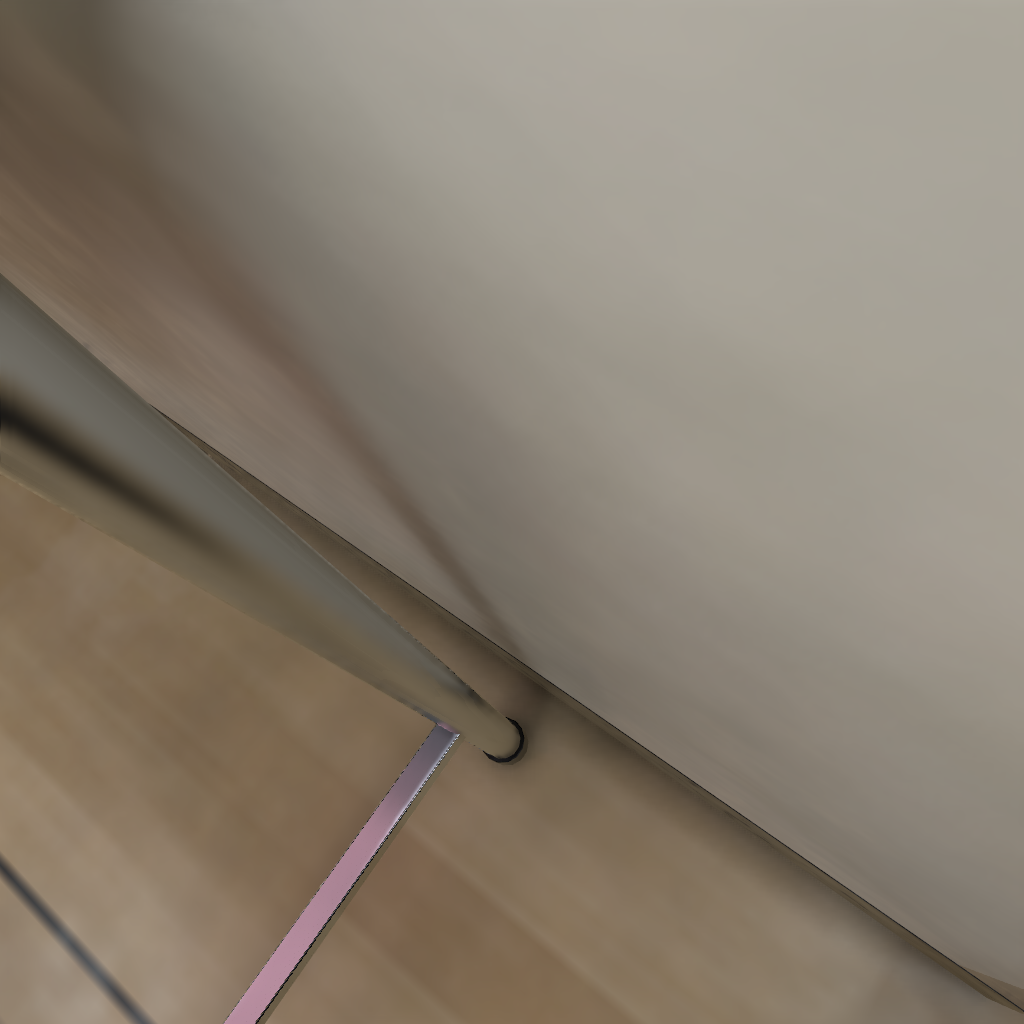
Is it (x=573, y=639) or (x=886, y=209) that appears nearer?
(x=886, y=209)

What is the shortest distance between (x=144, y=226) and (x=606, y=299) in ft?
0.713

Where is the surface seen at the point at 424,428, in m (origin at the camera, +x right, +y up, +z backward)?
(-0.030, 0.029, -0.279)

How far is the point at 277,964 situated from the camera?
1.992 ft

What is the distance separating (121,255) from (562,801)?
663 millimetres

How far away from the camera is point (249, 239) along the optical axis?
0.225 meters

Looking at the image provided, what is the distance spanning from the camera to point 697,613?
0.857 ft

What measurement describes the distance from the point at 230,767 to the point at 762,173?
0.930m

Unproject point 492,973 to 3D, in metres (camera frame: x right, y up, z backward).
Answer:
(-0.019, -0.441, -0.779)

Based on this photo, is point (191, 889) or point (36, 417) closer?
point (36, 417)

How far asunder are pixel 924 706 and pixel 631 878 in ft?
2.174

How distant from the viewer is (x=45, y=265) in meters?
0.527

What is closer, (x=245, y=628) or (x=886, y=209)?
(x=886, y=209)

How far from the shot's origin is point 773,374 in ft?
0.407

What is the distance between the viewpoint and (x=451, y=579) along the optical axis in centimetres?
58.7

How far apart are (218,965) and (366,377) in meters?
0.786

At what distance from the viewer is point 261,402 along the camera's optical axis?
449 millimetres

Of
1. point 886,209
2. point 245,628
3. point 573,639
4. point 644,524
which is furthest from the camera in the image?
point 245,628

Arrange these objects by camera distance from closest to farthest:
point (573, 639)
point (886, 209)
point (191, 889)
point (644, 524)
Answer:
1. point (886, 209)
2. point (644, 524)
3. point (573, 639)
4. point (191, 889)

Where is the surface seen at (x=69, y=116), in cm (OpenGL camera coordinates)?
(-12.7, 11.3, -23.3)

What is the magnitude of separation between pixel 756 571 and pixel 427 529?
0.285 metres

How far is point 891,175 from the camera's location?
82mm

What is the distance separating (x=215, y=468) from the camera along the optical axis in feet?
0.855
